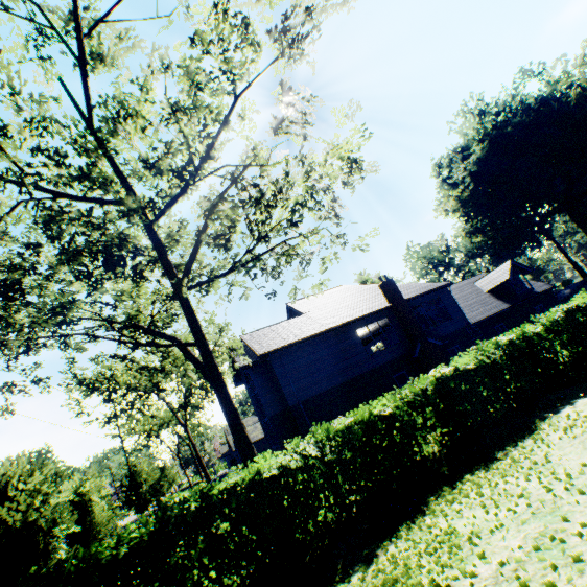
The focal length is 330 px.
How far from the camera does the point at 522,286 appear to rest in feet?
95.4

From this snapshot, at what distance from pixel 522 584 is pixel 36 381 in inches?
477

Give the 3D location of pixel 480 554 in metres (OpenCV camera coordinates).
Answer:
(2.86, 3.99, 4.88)

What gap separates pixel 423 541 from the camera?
6.13 meters

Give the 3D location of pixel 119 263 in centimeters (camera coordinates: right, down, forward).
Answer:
(-512, -85, 998)

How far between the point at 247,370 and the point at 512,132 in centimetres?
4923

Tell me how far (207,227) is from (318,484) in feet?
26.5

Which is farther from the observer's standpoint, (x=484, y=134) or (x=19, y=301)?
(x=484, y=134)

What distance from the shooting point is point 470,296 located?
29.4 m

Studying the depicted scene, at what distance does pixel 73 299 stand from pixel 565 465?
1390 cm

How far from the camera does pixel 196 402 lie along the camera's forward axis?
40.6 metres

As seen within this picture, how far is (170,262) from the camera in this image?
9762 millimetres

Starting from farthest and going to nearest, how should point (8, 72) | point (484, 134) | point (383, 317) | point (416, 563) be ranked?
point (484, 134) > point (383, 317) > point (8, 72) > point (416, 563)

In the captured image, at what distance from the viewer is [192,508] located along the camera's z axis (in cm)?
810

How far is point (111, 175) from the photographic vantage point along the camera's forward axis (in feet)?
27.9

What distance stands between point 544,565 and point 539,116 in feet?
187

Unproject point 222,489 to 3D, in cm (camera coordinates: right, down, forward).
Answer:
(-176, 492, 817)

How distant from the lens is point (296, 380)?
1976 centimetres

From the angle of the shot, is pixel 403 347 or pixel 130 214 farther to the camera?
pixel 403 347

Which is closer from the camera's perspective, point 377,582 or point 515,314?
point 377,582

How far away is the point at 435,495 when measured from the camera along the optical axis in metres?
7.80

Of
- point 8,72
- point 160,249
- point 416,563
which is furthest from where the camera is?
point 160,249

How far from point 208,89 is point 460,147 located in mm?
55326
